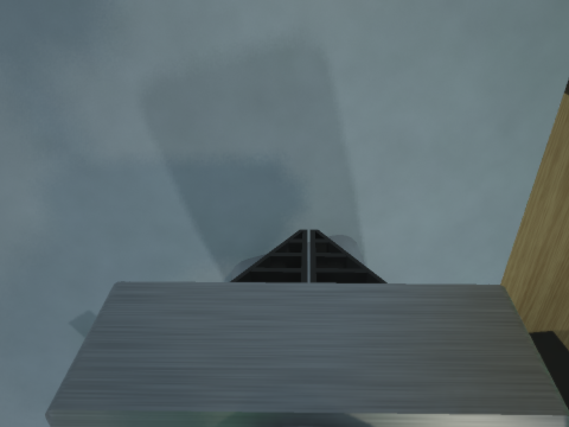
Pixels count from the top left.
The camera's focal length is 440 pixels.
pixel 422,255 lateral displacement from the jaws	Right by 10.0 centimeters.
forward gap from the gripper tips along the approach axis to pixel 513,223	16.4 centimeters.
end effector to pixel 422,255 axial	15.2 centimeters.
